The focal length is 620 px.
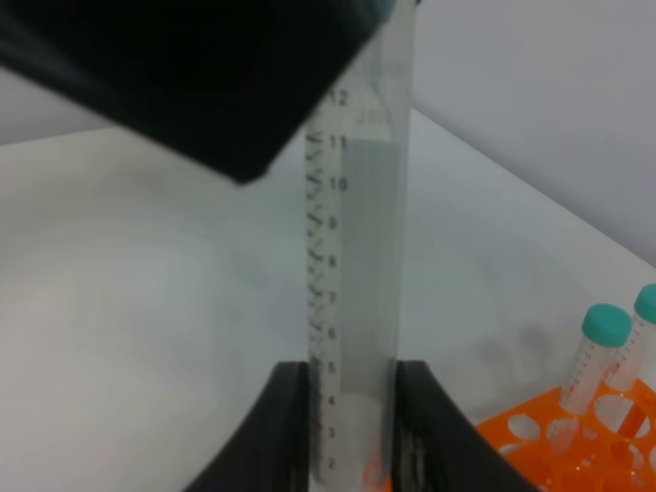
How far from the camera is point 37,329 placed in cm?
42.1

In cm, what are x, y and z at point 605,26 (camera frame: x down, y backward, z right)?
(-19.0, -52.9, 23.7)

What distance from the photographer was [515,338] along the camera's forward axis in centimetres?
45.8

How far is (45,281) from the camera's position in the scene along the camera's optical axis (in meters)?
0.460

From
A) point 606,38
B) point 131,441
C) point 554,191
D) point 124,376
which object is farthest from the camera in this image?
point 554,191

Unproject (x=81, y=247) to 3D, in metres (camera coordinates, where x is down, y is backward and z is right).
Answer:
(-0.002, -0.494, -0.194)

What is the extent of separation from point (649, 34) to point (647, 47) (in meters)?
0.010

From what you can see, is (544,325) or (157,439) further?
(544,325)

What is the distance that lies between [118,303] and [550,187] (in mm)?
430

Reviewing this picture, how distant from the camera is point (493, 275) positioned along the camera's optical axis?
0.516 m

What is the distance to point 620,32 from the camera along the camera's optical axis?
0.519 metres

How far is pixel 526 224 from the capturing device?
22.92 inches

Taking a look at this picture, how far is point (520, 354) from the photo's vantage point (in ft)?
1.461

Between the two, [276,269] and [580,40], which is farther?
[580,40]

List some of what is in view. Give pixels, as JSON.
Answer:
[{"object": "clear barrel", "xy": [354, 297]}]

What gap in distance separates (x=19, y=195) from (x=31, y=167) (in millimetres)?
47

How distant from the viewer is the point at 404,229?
0.542 m

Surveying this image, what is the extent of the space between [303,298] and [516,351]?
0.525 ft
